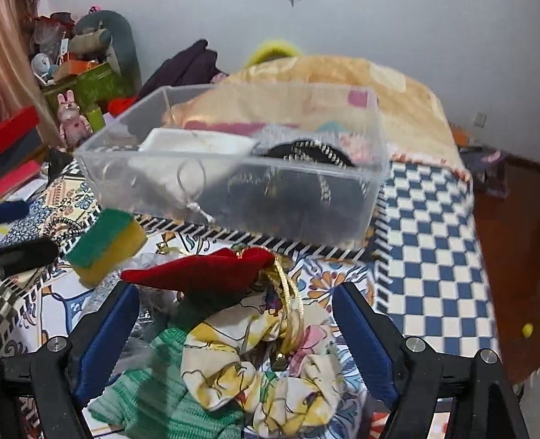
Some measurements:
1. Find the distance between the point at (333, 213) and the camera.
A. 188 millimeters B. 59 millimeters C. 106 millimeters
A
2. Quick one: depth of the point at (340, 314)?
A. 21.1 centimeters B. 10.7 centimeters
B
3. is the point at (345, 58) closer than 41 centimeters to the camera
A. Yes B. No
B
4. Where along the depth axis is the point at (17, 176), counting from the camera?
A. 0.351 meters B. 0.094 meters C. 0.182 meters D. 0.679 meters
D
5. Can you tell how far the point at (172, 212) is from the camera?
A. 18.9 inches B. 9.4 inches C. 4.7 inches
B
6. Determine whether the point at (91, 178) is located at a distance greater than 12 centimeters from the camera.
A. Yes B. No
A
